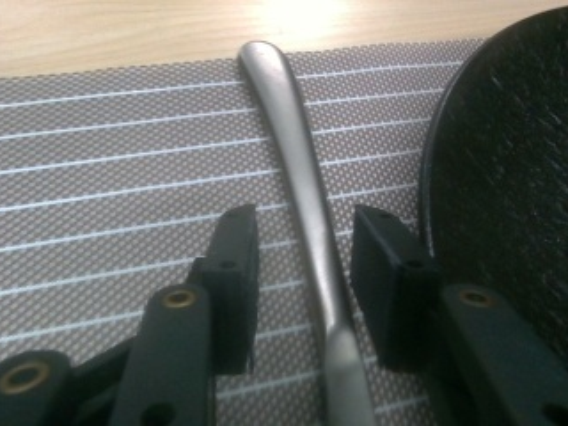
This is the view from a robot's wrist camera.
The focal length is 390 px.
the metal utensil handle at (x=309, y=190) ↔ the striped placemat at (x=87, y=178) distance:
0.069 m
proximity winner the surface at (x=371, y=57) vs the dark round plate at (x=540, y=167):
The dark round plate at (x=540, y=167)
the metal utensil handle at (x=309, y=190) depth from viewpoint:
0.121 m
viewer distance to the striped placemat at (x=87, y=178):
0.116 m
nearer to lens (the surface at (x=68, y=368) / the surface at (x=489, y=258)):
The surface at (x=68, y=368)
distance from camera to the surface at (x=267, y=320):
0.108 m
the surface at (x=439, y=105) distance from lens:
0.117 m
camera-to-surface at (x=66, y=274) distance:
0.105 m
